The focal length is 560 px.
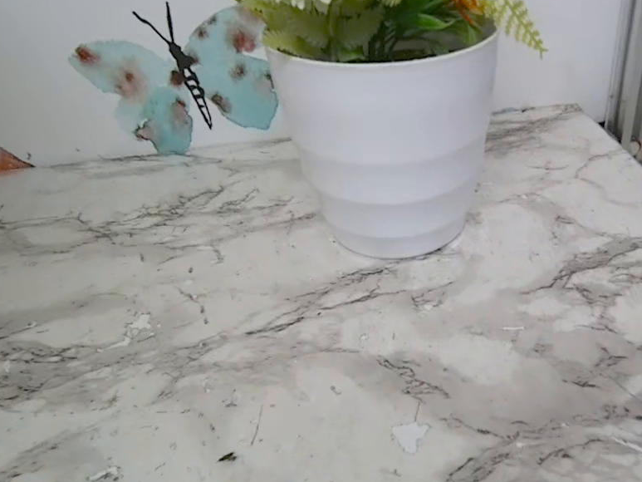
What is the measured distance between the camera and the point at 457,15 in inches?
10.83

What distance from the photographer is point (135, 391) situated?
287 millimetres

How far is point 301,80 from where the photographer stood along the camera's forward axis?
28.3cm

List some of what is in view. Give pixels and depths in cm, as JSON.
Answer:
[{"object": "white flower pot", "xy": [387, 140], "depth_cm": 28.5}]

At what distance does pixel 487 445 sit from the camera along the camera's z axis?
8.76 inches

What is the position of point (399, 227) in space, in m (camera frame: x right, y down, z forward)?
(0.047, -0.007, 0.321)

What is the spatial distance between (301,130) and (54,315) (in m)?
0.168

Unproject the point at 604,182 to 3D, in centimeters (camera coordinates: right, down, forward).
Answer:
(20.7, -4.1, 37.6)

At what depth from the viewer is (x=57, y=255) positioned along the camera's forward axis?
0.399m

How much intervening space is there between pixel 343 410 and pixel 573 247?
0.174 metres

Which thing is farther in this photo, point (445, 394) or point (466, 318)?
point (466, 318)

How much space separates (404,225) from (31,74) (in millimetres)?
318

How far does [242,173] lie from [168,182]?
0.181 feet

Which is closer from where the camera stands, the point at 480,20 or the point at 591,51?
the point at 480,20

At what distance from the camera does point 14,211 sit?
0.455m

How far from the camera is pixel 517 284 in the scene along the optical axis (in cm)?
30.4

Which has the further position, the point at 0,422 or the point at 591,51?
the point at 591,51

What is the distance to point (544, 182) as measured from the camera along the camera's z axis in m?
0.389
